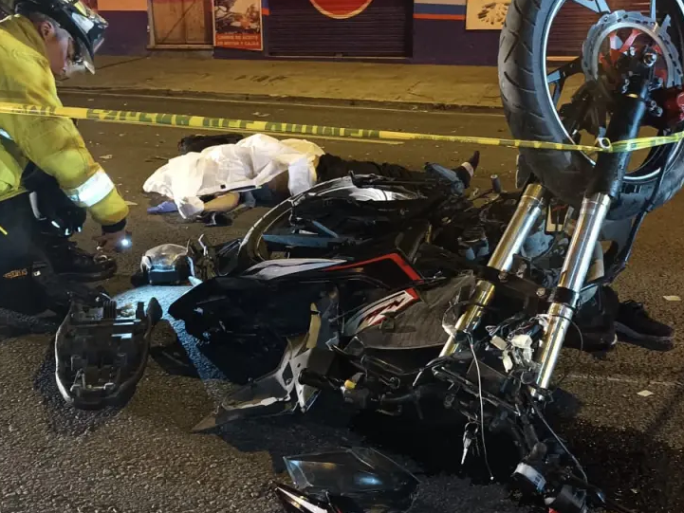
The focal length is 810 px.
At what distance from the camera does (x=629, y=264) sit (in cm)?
499

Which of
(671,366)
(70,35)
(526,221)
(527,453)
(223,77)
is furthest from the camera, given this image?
(223,77)

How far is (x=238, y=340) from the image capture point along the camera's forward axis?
3.66m

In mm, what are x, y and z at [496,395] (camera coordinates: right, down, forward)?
(489, 443, 2557)

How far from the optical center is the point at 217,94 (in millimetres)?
12795

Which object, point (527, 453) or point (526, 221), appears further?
point (526, 221)

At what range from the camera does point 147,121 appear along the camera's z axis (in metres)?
3.67

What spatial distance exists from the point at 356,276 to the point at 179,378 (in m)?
1.03

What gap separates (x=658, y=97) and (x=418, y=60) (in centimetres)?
1213

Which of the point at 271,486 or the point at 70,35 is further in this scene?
the point at 70,35

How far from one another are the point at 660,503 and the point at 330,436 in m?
1.20

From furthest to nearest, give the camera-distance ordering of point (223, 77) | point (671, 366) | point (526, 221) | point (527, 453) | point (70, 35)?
point (223, 77), point (70, 35), point (671, 366), point (526, 221), point (527, 453)

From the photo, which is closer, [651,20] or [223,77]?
[651,20]

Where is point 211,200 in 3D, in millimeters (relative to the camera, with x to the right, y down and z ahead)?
(-1006, -428, 6188)

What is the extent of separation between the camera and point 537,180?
3090 mm

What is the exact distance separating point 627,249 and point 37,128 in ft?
9.40

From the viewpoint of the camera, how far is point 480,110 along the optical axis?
1112cm

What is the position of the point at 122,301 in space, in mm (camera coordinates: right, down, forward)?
(-1146, 233, 4175)

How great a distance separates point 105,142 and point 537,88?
6651 mm

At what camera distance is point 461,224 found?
12.2 feet

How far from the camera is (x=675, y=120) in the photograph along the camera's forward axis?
2.93m

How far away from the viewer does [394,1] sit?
14.7 meters

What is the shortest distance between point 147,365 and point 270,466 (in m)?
1.08
